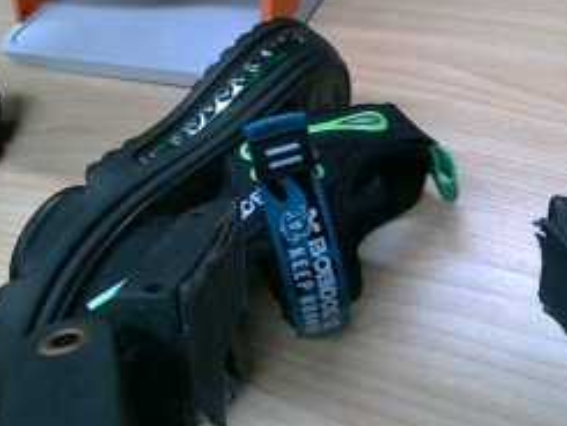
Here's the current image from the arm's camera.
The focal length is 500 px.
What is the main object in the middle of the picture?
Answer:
It is a black shoe with green and blue details.
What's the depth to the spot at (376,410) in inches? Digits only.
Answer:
6.8
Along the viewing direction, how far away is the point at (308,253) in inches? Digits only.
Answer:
6.0
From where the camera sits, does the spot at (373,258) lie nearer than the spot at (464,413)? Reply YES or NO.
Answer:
NO
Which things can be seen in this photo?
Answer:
A black shoe with a blue strap, black gripper parts, a pale board with orange parts, and a light wood-grain surface are in view.
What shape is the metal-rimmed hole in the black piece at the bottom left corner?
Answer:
The hole is round.
